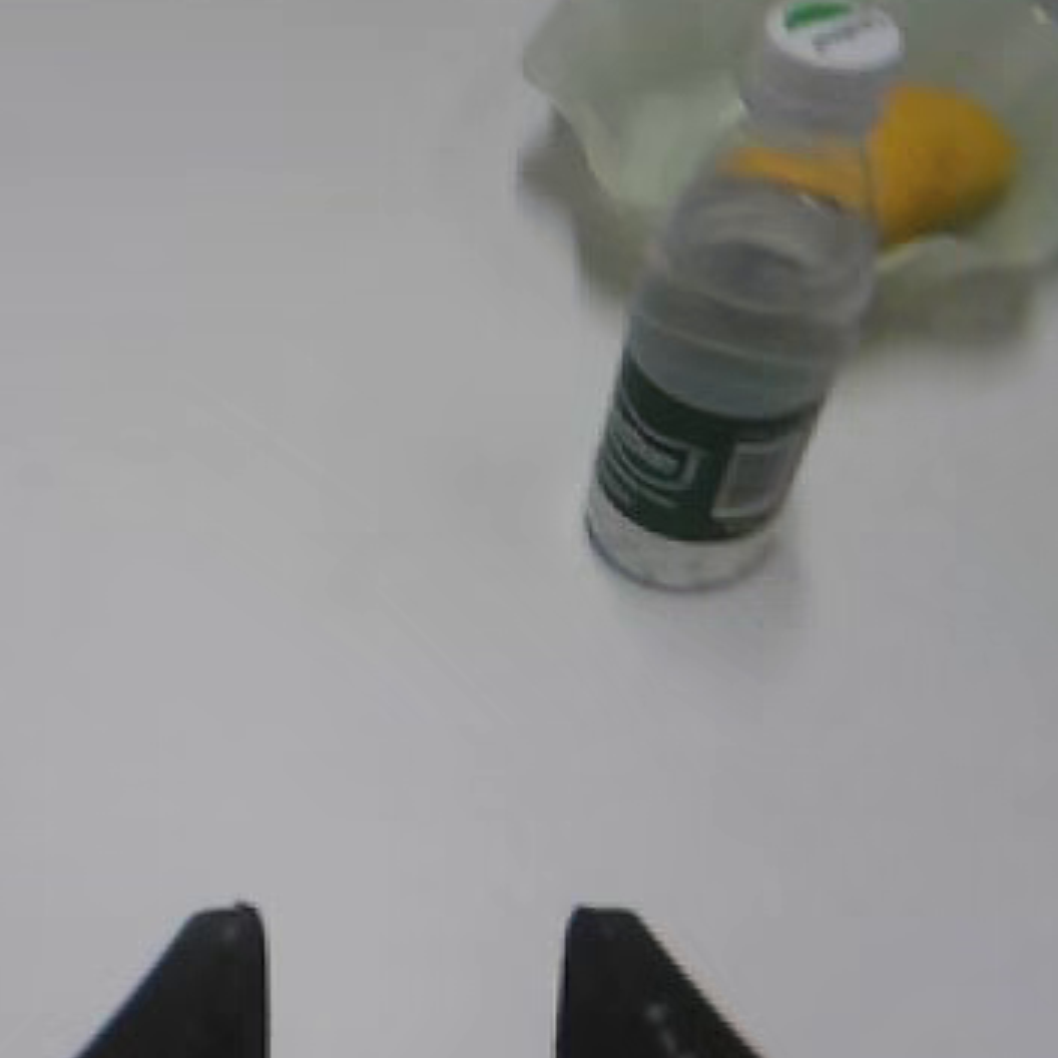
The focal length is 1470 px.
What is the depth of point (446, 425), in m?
0.488
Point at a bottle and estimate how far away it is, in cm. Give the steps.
Position in the image: (755, 287)
Edges: (653, 253), (851, 333)
Size in the image = sqrt((851 - 653)^2 + (333 - 253)^2) = 214 px
Actual size ≈ 5.2 cm
Distance = focal length * actual size / size in the image = 1470 * 5.2 / 214 = 35.7 cm
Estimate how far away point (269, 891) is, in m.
0.381
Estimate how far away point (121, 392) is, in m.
0.491
